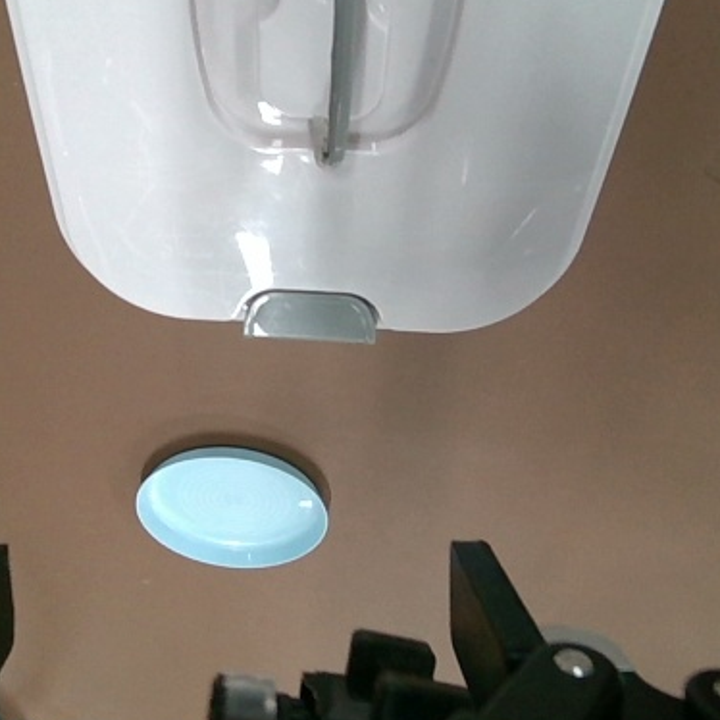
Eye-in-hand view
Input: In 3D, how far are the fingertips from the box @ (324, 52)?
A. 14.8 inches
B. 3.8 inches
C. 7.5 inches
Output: C
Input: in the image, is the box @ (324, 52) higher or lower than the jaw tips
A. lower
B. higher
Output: B
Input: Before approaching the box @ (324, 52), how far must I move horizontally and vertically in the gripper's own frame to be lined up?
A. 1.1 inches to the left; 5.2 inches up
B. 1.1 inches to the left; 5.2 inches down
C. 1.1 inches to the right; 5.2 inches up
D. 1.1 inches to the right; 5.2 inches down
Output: C
